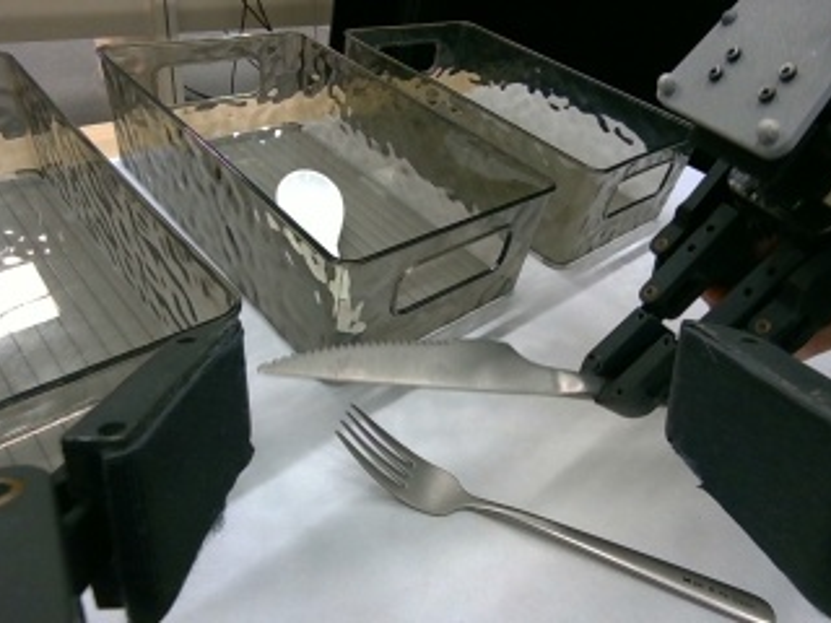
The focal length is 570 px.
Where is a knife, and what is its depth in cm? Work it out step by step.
Pixel: (437, 364)
Endpoints: (429, 388), (432, 342)
Size in pixels = √((432 − 429)² + (388 − 342)²) = 46 px
Physical size ≈ 1.8 cm
Depth = focal length × physical size / size in pixels = 570 × 1.8 / 46 = 22.3 cm
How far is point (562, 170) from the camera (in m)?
0.355
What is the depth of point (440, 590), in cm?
21.4
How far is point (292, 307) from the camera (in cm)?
27.3
